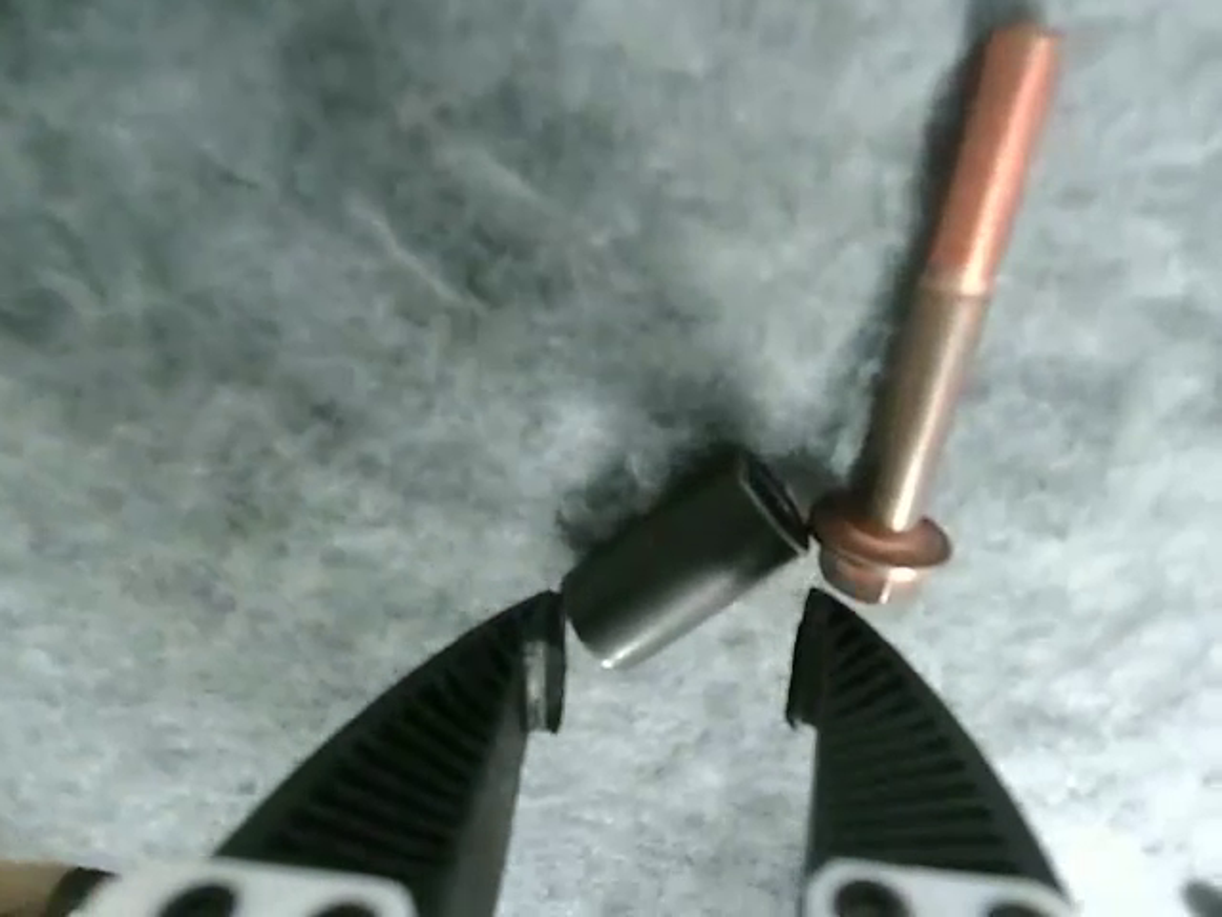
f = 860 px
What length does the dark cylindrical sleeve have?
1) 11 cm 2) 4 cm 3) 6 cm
2
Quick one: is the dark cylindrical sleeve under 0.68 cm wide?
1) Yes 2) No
2
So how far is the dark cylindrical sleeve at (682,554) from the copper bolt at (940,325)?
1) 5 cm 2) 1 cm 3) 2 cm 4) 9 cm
1
